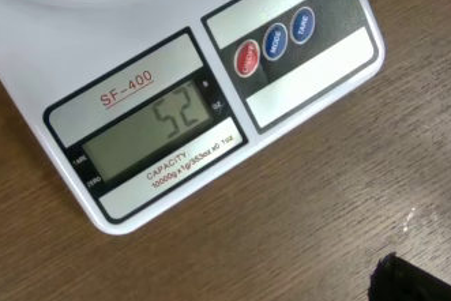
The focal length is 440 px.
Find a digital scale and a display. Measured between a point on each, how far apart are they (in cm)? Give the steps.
Digital scale: at (165, 12), depth ≈ 17.5 cm
Display: at (172, 117), depth ≈ 18.1 cm
Gap across the image ≈ 4.1 cm
Depth gap = 18.1 − 17.5 = 0.6 cm
Distance = √(gap across the image² + depth gap²) = √(4.1² + 0.6²) = 4.1 cm
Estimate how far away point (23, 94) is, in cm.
16.8
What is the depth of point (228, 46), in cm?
18.3
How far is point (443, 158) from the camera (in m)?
0.226
